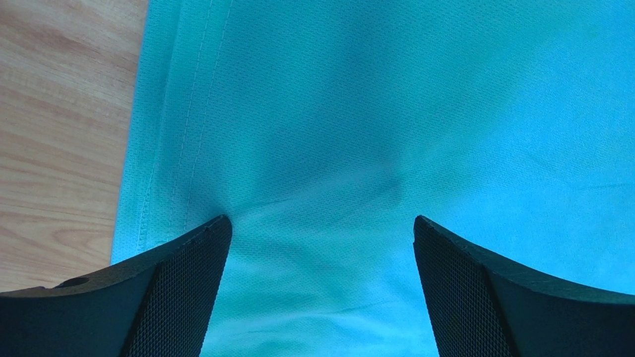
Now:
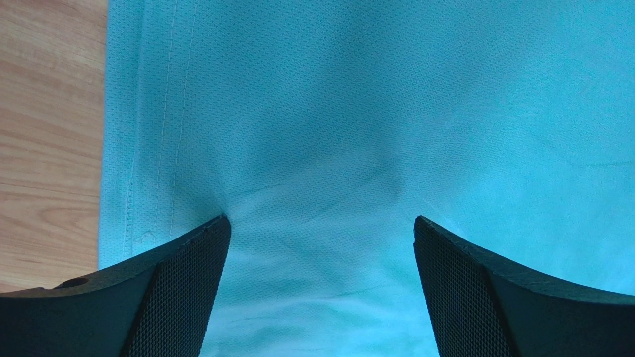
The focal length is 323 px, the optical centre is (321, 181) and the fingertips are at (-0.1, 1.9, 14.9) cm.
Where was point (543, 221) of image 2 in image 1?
[542, 240]
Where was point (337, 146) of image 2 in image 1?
[345, 164]
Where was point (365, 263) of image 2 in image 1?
[368, 278]
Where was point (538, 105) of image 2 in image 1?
[536, 129]
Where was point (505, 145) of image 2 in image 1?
[505, 166]
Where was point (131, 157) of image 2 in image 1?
[150, 169]
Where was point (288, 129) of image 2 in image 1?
[300, 147]
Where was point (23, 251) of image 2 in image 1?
[35, 270]
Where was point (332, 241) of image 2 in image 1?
[337, 255]
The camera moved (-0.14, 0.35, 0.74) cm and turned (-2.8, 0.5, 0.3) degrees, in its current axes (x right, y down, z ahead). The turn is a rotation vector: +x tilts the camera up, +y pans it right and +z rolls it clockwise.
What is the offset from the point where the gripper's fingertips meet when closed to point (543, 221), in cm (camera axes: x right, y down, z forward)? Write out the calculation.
Same point in image 1: (542, 240)
Lens distortion: small, but the shift is too small to rely on once the turn is undone
Depth by eye ≈ 20.3 cm
Right of the camera ≈ 14.1 cm
Down from the camera ≈ 2.6 cm
Offset = (right, down, depth) − fingertips = (14.1, 2.6, 20.3) − (-0.1, 1.9, 14.9) = (14.2, 0.7, 5.4) cm
Would closing now pinch that exact spot? no
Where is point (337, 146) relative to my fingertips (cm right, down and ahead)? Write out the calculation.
Same point in image 1: (345, 164)
Lens distortion: small
With the camera's turn undone = (345, 164) rotated by (2.8, -0.5, -0.3) degrees = (342, 148)
Disparity in x = 342 − 337 = 5 px, too small to triangulate
Depth by eye ≈ 14.1 cm
Right of the camera = (x − centre x) × depth / focal length = (337 − 321) × 14.1 / 323 = 0.7 cm
Down from the camera = (y − centre y) × depth / focal length = (146 − 181) × 14.1 / 323 = -1.5 cm
Offset = (right, down, depth) − fingertips = (0.7, -1.5, 14.1) − (-0.1, 1.9, 14.9) = (0.8, -3.4, -0.8) cm
Would closing now pinch that exact spot? no
